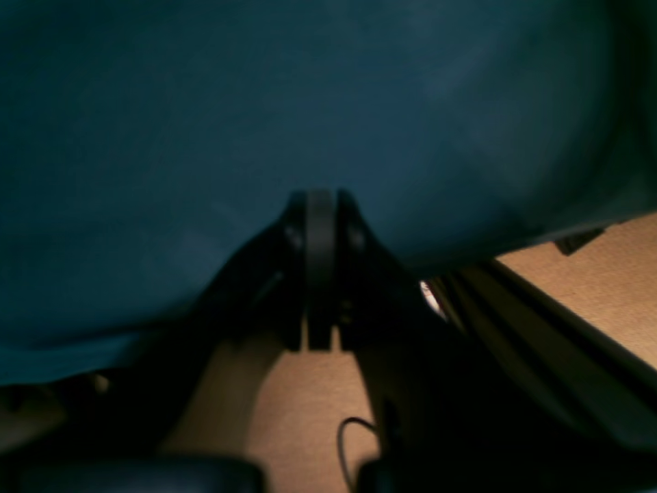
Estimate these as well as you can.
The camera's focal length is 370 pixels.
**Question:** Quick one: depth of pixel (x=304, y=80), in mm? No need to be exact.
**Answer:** 155

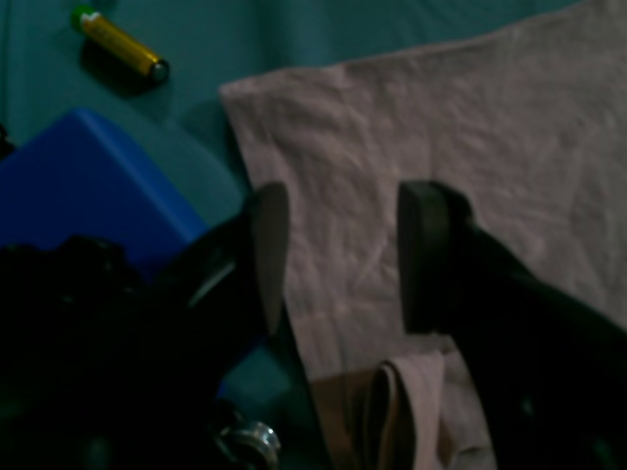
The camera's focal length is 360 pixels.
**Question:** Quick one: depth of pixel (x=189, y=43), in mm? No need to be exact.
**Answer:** 196

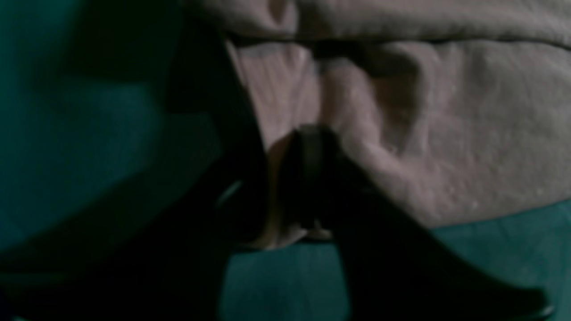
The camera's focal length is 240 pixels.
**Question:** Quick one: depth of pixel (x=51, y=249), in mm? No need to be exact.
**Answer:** 98

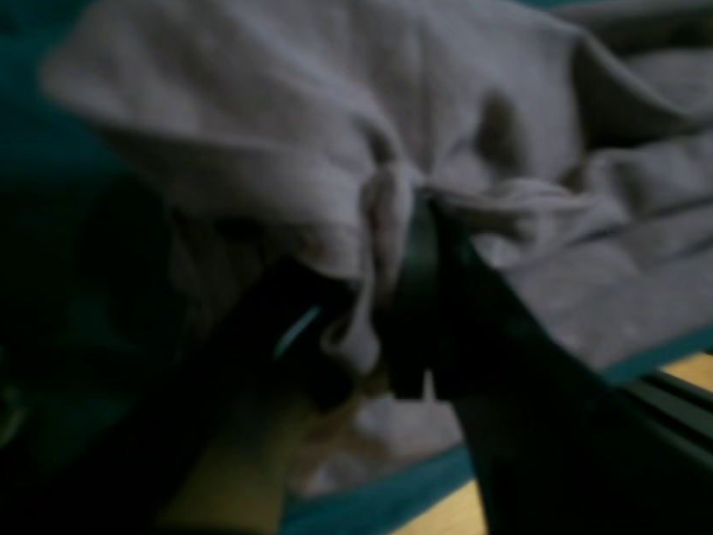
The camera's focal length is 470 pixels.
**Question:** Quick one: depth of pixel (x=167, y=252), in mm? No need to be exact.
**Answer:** 153

